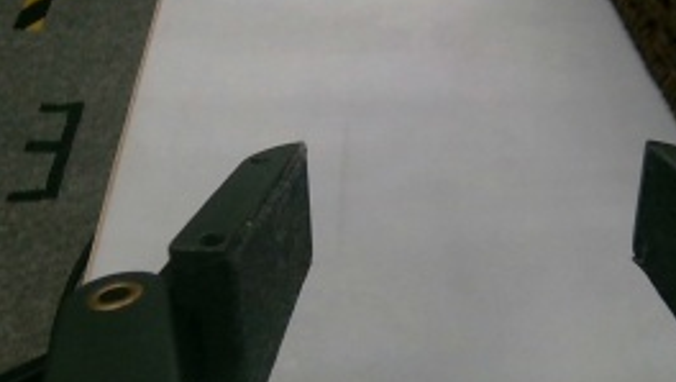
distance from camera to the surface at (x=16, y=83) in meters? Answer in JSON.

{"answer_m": 1.091}

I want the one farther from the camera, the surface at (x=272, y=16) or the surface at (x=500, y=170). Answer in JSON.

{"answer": "surface at (x=272, y=16)"}

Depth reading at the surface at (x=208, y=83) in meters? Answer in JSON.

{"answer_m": 0.222}

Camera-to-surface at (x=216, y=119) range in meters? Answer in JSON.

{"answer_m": 0.213}

